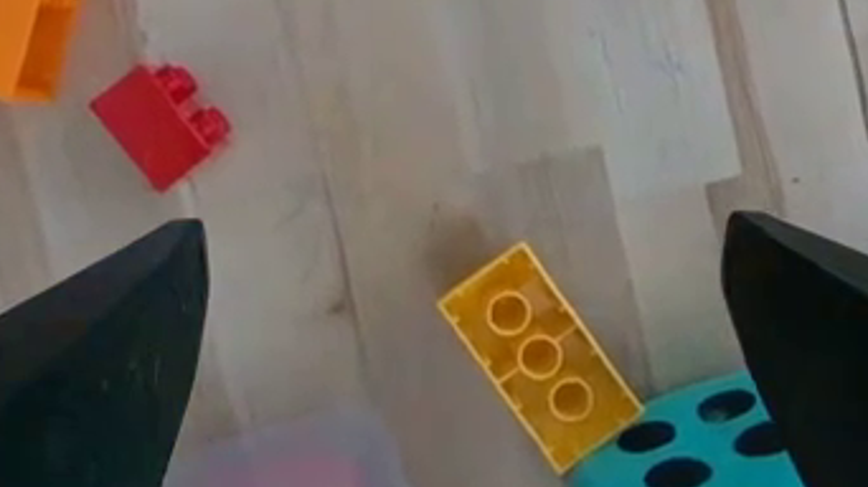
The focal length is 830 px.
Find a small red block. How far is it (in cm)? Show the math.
Location: (161, 128)
Edges: (127, 74), (200, 165)
Apparent size = sqrt((200 - 127)^2 + (165 - 74)^2) = 117 px
Physical size ≈ 3.2 cm
Distance from the camera = focal length * physical size / apparent size = 830 * 3.2 / 117 = 22.7 cm
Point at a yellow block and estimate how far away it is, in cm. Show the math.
Location: (539, 353)
Edges: (477, 268), (602, 443)
Apparent size = sqrt((602 - 477)^2 + (443 - 268)^2) = 215 px
Physical size ≈ 6.6 cm
Distance from the camera = focal length * physical size / apparent size = 830 * 6.6 / 215 = 25.5 cm
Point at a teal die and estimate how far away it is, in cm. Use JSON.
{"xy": [714, 483], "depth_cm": 20.9}
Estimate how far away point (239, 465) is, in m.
0.260
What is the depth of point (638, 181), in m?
0.268
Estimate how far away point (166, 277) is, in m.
0.089
